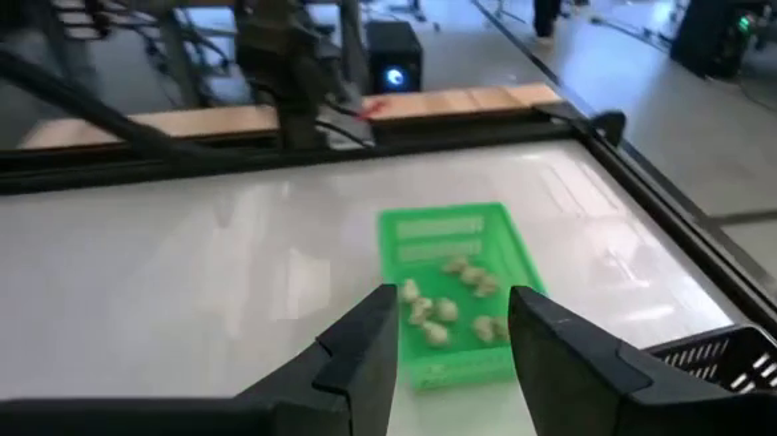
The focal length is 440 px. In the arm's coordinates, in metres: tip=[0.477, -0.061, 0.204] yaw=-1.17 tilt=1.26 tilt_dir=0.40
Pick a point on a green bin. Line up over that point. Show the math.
Green bin: pixel (458, 227)
Going straight down, the gripper lands: below the picture
Gap right in the picture ≈ 0.021 m
Gap up in the picture ≈ 0.237 m
Picture right, in the arm's axes = (cos(yaw), sin(yaw)) = (cos(-1.17), sin(-1.17)) = (0.390, -0.921)
Picture up, in the arm's axes = (-sin(yaw), cos(yaw)) = (0.921, 0.390)
Move = gap right × picture right + gap up × picture up = 0.021 × (0.390, -0.921) + 0.237 × (0.921, 0.390) = (0.226, 0.073) m
Target = tip + move = (0.477, -0.061) + (0.226, 0.073) = (0.703, 0.012) m
Length of the move = √(0.226² + 0.073²) = 0.237 m
Lined up already (within 0.02 m)? 0.237 ≥ 0.02, so no
